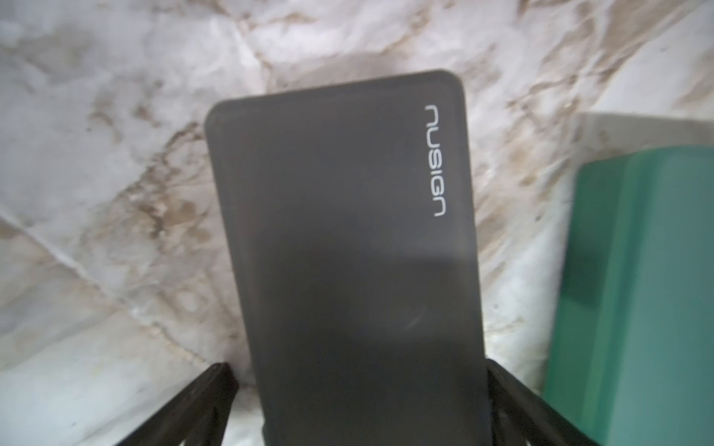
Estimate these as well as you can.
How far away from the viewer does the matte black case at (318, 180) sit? 7.0cm
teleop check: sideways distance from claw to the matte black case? left: 1.0cm
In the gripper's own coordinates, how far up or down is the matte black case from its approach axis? up: 6.8cm
